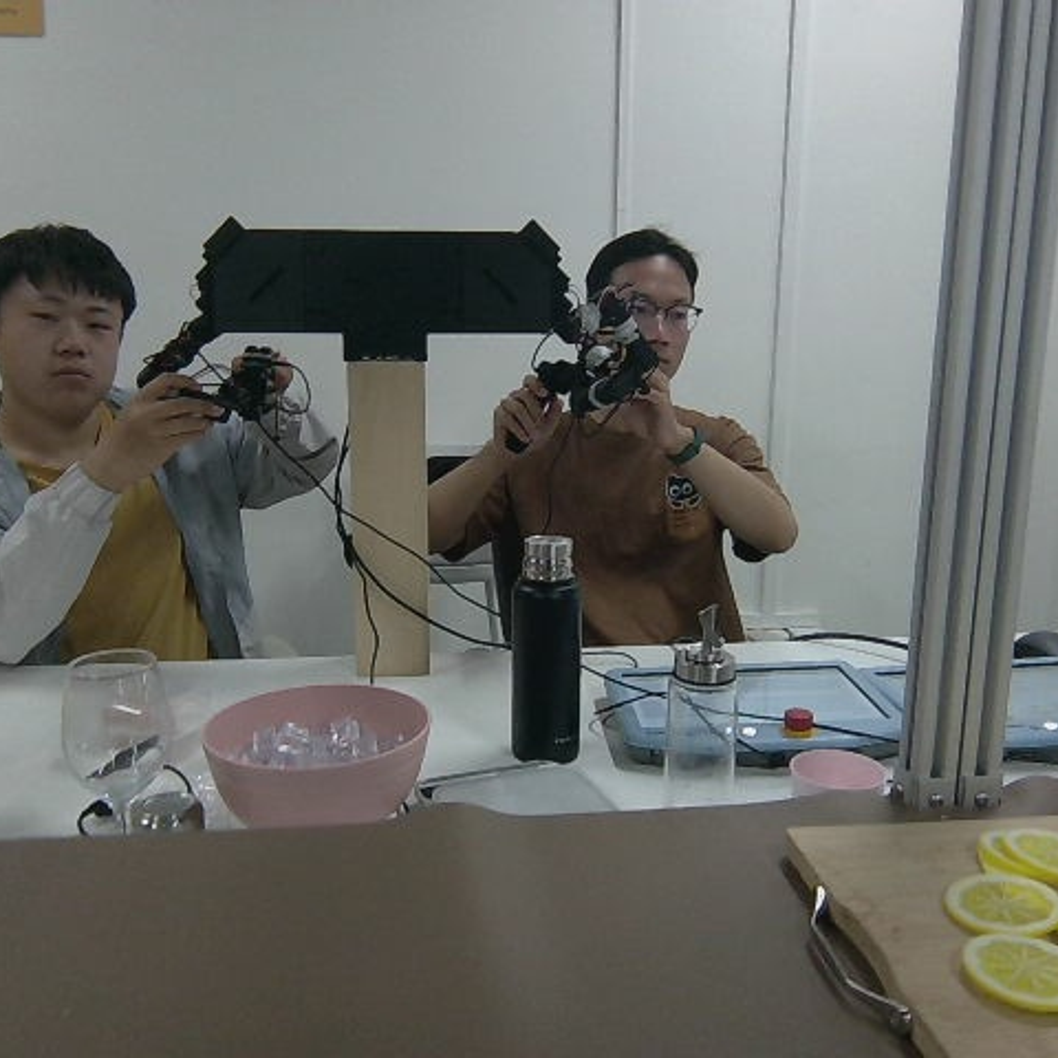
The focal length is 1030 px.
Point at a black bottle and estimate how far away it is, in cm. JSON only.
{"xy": [545, 594], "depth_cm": 100.0}
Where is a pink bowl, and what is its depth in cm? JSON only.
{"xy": [353, 792], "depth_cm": 80.7}
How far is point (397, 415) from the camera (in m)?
1.23
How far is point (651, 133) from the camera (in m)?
2.47
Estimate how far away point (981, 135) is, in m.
0.63
